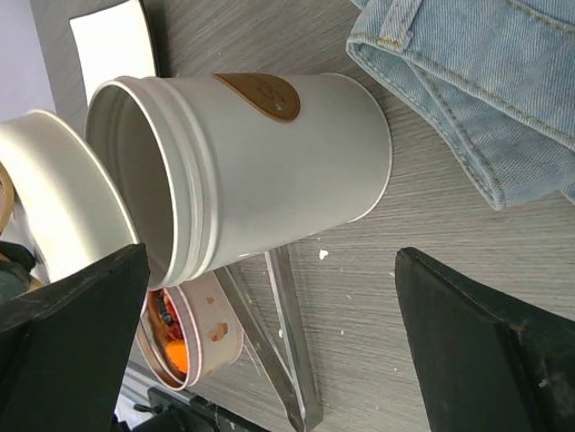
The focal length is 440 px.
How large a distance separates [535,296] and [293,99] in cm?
16.4

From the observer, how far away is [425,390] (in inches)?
4.87

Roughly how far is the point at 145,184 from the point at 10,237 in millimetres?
79

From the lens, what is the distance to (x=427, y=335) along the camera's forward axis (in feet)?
0.395

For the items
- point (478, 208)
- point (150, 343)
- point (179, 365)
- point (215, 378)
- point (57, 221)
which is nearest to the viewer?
point (57, 221)

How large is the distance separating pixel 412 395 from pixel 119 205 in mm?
244

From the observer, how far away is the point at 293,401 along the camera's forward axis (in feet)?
1.291

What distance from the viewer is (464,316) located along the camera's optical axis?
97 mm

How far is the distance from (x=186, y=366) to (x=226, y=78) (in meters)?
0.320

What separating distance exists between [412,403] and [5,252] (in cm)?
27.0

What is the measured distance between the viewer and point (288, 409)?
1.271ft

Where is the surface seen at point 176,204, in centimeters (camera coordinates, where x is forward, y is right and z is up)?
(17.7, -4.5, 0.5)

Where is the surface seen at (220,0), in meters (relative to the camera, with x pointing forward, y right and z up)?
(0.362, -0.056, 0.182)

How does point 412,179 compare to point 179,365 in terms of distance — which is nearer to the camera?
point 412,179

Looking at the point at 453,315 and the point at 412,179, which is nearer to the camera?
the point at 453,315

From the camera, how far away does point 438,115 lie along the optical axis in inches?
8.98

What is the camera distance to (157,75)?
17.29 inches

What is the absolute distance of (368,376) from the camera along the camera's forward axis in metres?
0.336

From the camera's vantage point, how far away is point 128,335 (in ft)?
0.431

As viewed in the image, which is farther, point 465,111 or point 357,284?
point 357,284

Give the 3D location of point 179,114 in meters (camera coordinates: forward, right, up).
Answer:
(0.184, -0.046, 0.043)

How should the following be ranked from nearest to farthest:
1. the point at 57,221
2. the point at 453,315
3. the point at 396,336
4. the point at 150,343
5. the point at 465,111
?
the point at 453,315 → the point at 57,221 → the point at 465,111 → the point at 396,336 → the point at 150,343

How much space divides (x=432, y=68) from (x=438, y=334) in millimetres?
127
